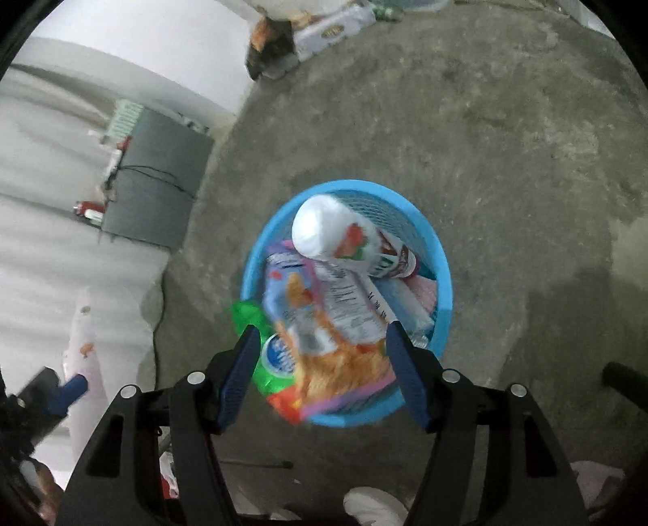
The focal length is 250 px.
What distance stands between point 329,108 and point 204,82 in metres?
0.698

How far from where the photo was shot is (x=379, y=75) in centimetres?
50.6

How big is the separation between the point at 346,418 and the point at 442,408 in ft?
0.499

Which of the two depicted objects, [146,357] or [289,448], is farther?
[146,357]

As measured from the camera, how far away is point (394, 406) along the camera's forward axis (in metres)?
0.170

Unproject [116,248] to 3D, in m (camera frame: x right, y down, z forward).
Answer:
(-0.961, -0.087, 0.863)

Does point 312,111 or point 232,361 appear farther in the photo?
point 312,111

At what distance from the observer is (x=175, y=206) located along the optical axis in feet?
3.091

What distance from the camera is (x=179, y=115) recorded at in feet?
2.897

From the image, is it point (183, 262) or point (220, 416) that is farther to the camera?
point (183, 262)

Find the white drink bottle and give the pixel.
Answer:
(344, 239)

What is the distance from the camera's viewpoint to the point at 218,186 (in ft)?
2.899

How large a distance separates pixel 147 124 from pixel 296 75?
66.4cm

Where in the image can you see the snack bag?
[320,324]

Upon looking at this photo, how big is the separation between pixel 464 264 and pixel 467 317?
0.082 meters

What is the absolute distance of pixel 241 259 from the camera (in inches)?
27.37

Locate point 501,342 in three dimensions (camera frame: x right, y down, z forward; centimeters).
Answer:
(26.7, 11.2, 28.6)

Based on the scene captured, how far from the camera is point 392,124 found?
46.3 centimetres

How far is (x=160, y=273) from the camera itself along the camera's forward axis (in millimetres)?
1074
